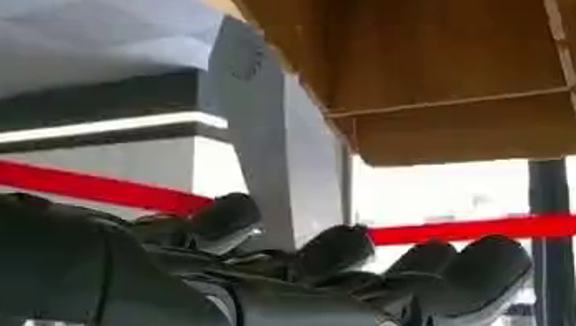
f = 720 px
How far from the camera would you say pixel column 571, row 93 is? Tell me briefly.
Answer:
About 0.25 metres from the camera.
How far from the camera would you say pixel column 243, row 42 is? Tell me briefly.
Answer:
About 1.50 metres from the camera.
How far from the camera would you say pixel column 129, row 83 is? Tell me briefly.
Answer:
About 3.58 metres from the camera.
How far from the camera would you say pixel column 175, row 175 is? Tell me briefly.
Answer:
About 3.40 metres from the camera.
